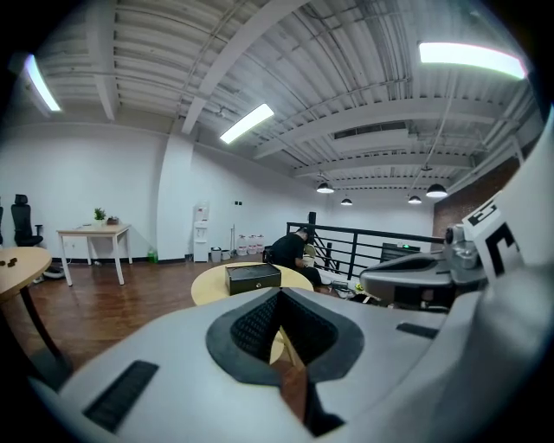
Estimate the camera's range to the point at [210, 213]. 274 centimetres
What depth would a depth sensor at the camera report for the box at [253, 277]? 53 centimetres
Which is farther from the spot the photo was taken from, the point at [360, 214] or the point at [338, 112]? the point at [360, 214]
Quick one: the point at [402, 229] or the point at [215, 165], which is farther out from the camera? the point at [402, 229]
